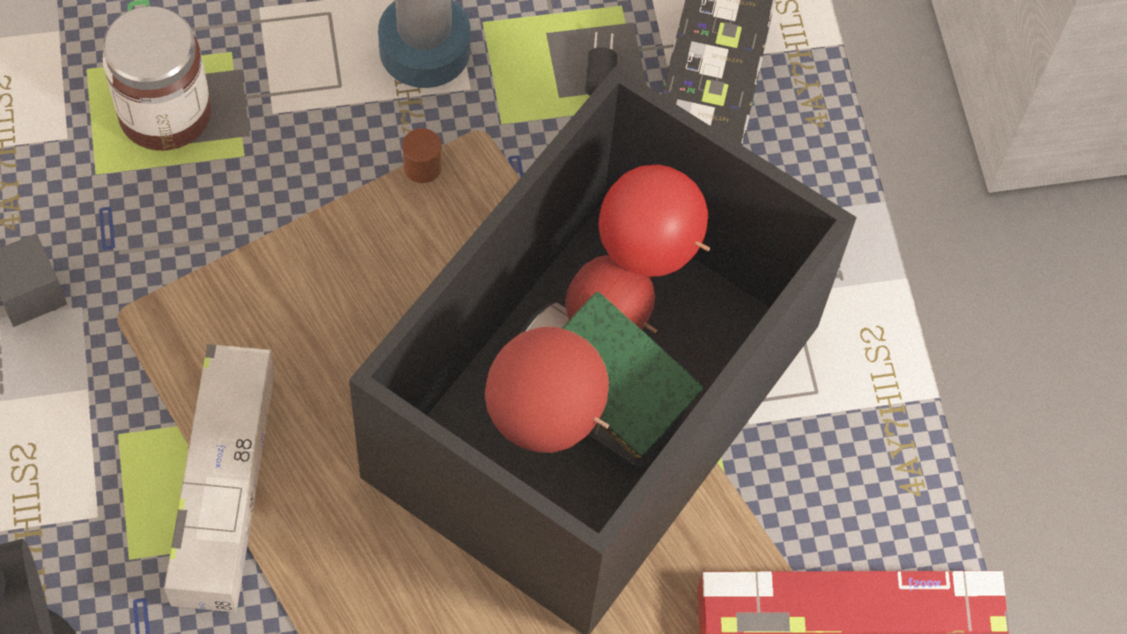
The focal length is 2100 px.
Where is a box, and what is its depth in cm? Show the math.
Location: (220, 479)
Edges: (199, 607), (240, 346)
Apparent size = √((240 − 199)² + (607 − 346)²) = 264 px
True size ≈ 18.9 cm
Distance = focal length × true size ÷ apparent size = 2100 × 18.9 ÷ 264 = 150.3 cm
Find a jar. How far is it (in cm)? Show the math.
Location: (157, 78)
Edges: (110, 91), (202, 65)
Apparent size = √((202 − 110)² + (91 − 65)²) = 96 px
True size ≈ 7.0 cm
Distance = focal length × true size ÷ apparent size = 2100 × 7.0 ÷ 96 = 153.1 cm
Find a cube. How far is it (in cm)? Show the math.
Location: (28, 281)
Edges: (10, 244), (40, 315)
Apparent size = √((40 − 10)² + (315 − 244)²) = 77 px
True size ≈ 5.7 cm
Distance = focal length × true size ÷ apparent size = 2100 × 5.7 ÷ 77 = 155.5 cm
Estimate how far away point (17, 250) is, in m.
1.526
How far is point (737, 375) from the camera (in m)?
1.363
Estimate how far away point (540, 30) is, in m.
1.681
